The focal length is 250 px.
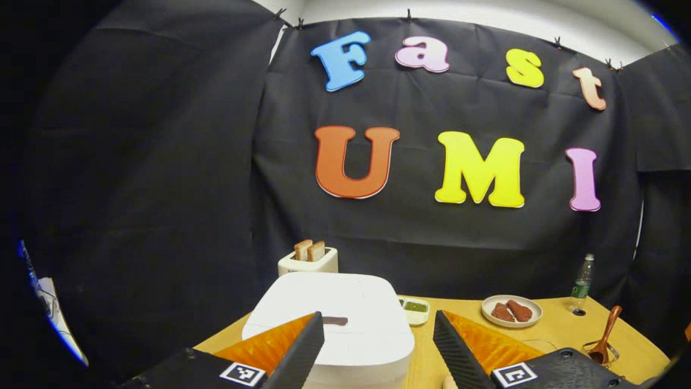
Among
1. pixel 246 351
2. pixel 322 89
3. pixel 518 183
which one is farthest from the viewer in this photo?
pixel 322 89

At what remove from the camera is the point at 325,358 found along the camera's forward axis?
0.193 m

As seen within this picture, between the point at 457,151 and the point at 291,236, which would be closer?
the point at 457,151

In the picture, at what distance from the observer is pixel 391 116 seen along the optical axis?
80.7cm

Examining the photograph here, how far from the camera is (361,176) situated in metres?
0.827

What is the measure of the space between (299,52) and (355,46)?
0.248m

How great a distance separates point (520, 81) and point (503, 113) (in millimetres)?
203

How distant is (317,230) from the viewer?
855mm

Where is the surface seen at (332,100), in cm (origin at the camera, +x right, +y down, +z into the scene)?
(-5.9, -40.1, 86.0)

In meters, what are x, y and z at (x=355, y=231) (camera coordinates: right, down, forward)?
(0.034, 0.142, 0.824)

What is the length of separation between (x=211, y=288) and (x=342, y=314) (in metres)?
0.682

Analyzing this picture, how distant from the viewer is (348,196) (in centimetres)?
83.3

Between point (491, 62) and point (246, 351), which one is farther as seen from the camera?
point (491, 62)

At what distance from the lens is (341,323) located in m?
0.260

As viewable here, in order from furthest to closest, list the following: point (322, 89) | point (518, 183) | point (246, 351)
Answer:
point (322, 89)
point (518, 183)
point (246, 351)

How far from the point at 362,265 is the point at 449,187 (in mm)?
428

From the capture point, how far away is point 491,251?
0.699 meters

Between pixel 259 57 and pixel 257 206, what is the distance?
0.703 m

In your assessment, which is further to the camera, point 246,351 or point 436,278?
point 436,278

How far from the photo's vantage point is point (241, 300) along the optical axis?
82.2 centimetres

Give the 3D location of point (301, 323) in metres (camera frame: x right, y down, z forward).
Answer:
(-0.030, 0.086, 0.126)

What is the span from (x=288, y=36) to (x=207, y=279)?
3.927 feet

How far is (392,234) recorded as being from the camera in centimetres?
79.6
